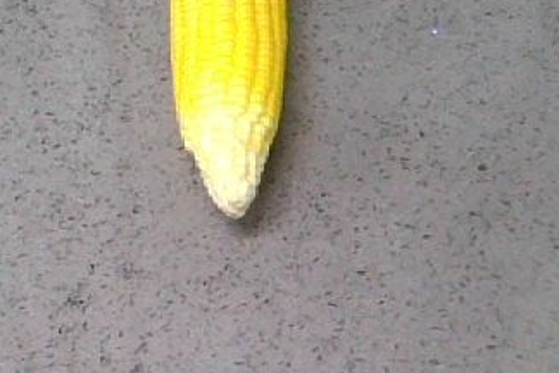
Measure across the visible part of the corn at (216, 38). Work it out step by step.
Physical span ≈ 4.4 cm
Edges: (171, 38), (285, 38)
Span in the image = 285 − 171 = 114 px
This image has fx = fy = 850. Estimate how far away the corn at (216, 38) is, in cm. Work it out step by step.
Depth = focal length × physical span ÷ span in the image = 850 × 4.4 ÷ 114 = 32.8 cm
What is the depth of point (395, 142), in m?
0.34
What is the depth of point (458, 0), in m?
0.40
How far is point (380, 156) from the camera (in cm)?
34.1
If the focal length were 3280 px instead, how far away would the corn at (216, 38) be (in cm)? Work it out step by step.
Depth = focal length × physical span ÷ span in the image = 3280 × 4.4 ÷ 114 = 126.6 cm
